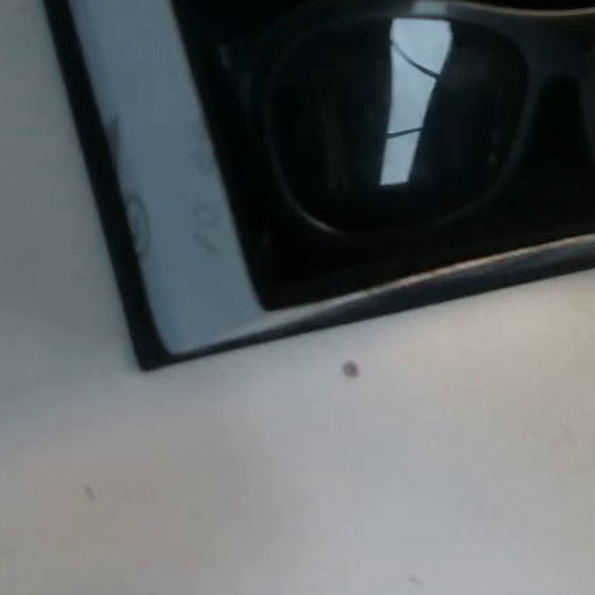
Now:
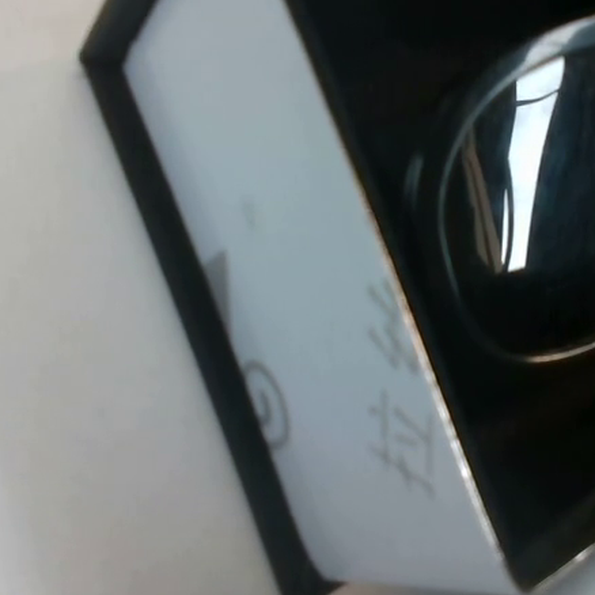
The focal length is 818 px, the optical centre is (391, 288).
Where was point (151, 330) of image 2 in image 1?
[68, 171]
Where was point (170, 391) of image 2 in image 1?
[76, 213]
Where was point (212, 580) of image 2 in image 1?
[87, 341]
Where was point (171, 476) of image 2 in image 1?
[68, 268]
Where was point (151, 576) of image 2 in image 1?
[44, 327]
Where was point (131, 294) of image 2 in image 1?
[57, 144]
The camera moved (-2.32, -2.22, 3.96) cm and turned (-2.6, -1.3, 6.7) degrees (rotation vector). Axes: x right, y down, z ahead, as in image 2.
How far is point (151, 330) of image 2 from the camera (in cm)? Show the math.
Same point in image 1: (68, 171)
Lens distortion: small
Without the rotation = (68, 171) rotated by (2.6, 1.3, -6.7) degrees = (74, 172)
Parallax in y = 172 - 330 = -158 px
Pixels from centre = 172 - 288 = -116 px
Depth = (focal length × move down - pixels from centre × move ahead) / parallax = (818 × (-2.22) - (-116) × 3.96) / (-158) = (-1815.96 - (-459.36)) / (-158) = -1356.6 / (-158) = 8.6 cm
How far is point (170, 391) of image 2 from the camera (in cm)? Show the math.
Same point in image 1: (76, 213)
Lens distortion: small
Without the rotation = (76, 213) rotated by (2.6, 1.3, -6.7) degrees = (87, 212)
Parallax in y = 212 - 391 = -179 px
Pixels from centre = 212 - 288 = -76 px
Depth = (focal length × move down - pixels from centre × move ahead) / parallax = (818 × (-2.22) - (-76) × 3.96) / (-179) = (-1815.96 - (-300.96)) / (-179) = -1515 / (-179) = 8.5 cm
